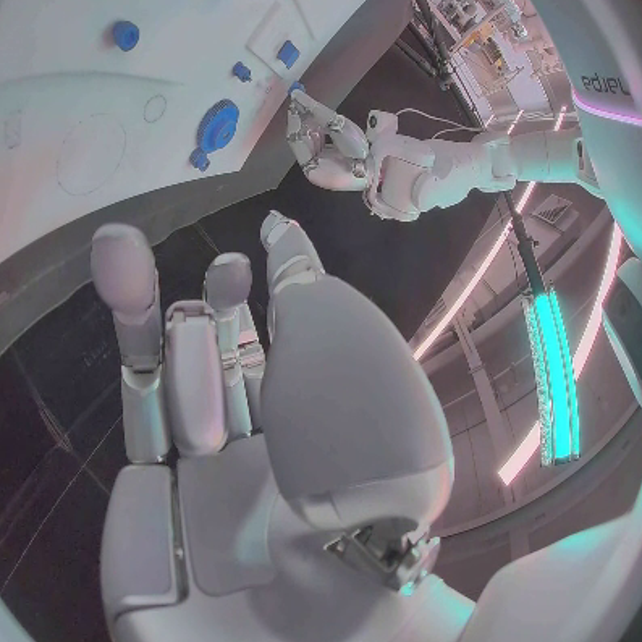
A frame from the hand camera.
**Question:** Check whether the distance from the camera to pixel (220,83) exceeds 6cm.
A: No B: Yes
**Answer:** B

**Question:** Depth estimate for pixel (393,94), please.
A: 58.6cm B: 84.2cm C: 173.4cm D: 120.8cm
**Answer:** A

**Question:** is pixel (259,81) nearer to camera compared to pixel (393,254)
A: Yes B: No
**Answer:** A

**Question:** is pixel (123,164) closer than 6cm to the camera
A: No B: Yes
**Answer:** A

